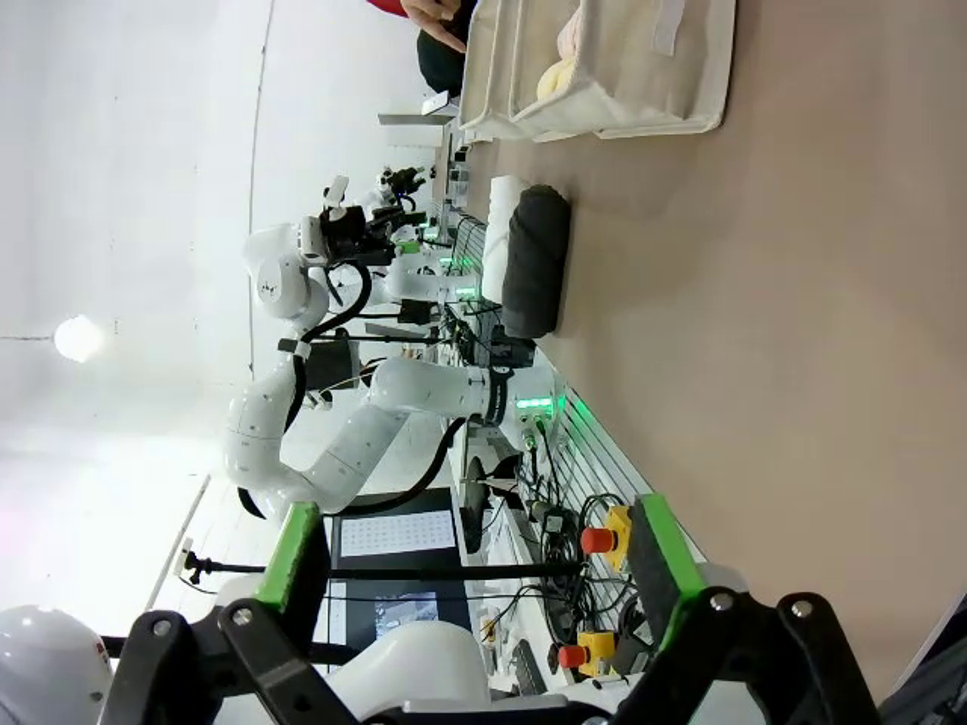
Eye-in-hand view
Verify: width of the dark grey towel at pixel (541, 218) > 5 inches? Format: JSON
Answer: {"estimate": false}
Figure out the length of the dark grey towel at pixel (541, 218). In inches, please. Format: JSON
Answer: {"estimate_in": 8.3}
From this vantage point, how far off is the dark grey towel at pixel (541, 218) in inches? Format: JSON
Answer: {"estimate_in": 27.7}
